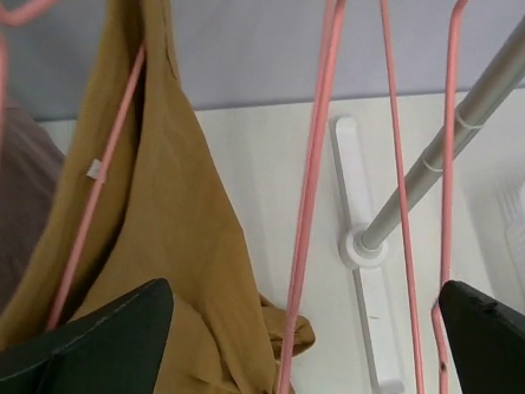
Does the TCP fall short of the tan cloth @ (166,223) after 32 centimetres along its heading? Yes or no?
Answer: no
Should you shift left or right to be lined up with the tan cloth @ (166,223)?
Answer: The tan cloth @ (166,223)? left.
